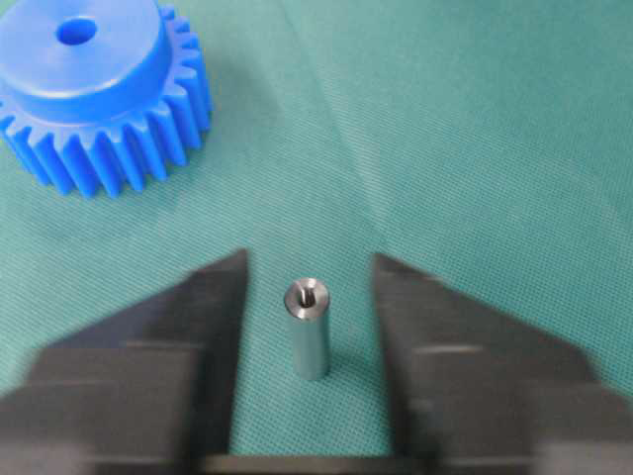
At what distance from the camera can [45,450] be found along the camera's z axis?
0.255 ft

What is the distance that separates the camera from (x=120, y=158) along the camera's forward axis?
0.223m

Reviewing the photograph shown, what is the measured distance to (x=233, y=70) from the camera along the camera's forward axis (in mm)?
269

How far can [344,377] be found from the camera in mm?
201

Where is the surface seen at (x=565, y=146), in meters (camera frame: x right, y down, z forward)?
(0.096, -0.038, 0.245)

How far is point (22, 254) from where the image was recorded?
0.740 feet

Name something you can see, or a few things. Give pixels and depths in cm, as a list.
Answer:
- shaft (310, 331): 16.7 cm
- gear (100, 89): 20.7 cm

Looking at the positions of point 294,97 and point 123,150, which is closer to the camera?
point 123,150

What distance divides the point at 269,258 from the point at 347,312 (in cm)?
3.4

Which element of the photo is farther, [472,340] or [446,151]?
[446,151]

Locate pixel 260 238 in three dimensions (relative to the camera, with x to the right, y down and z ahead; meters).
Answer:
(-0.018, -0.003, 0.227)

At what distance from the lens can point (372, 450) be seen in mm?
189

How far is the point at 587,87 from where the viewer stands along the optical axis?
0.852 ft

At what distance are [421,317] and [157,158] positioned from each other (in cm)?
14.7

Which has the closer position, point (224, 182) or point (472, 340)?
point (472, 340)

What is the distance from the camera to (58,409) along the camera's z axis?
8.0 cm

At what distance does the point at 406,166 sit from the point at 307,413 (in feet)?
0.327

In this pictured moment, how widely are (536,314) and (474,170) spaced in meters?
0.060
